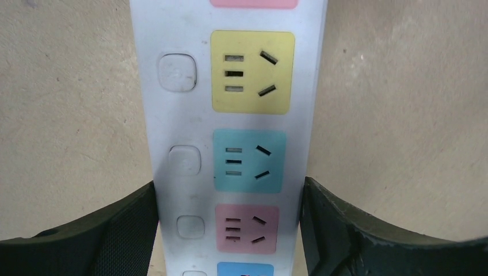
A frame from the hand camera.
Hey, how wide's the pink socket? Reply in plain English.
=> The width of the pink socket is 3.1 centimeters.
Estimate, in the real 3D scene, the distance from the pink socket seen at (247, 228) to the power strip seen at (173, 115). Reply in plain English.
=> From the pink socket to the power strip it is 6.6 centimeters.
